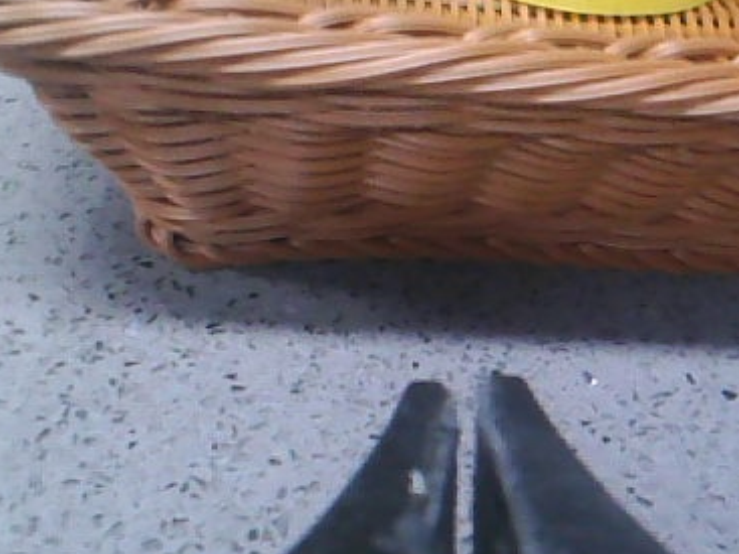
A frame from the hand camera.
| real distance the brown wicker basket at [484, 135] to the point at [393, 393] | 50mm |
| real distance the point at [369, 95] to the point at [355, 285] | 59mm |
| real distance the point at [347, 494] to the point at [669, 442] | 104mm |
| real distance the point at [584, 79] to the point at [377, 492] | 84mm |
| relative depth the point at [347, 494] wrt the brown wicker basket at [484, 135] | -74mm |
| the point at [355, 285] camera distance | 202mm |
